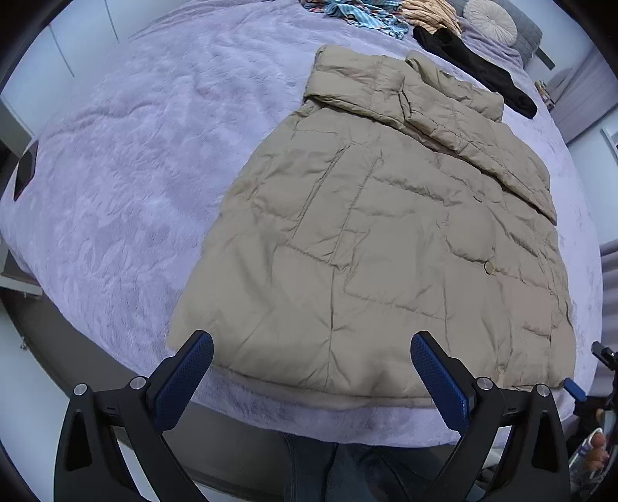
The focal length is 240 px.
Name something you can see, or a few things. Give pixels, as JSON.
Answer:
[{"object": "round cushion", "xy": [489, 17]}, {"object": "bed", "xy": [115, 162]}]

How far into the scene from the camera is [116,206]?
190 millimetres

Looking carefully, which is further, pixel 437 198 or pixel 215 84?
pixel 215 84

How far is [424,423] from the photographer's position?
0.561 ft

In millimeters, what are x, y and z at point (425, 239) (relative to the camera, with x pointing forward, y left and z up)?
(213, -111, 24)

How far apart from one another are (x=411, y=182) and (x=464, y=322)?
15.4cm

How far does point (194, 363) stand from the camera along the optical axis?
8.6 centimetres

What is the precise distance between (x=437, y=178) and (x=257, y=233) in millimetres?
211

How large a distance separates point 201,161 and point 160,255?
11.9 cm

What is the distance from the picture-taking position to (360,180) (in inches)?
8.93

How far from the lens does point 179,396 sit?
70 millimetres

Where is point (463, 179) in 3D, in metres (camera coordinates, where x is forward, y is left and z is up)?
(0.268, -0.211, 0.118)

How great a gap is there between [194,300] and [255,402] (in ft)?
0.304

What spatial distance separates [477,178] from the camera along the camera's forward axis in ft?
0.904

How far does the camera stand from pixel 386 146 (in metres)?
0.258

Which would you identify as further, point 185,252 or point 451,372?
point 185,252

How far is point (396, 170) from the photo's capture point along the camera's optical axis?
0.238 m

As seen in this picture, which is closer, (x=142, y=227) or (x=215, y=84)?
(x=142, y=227)
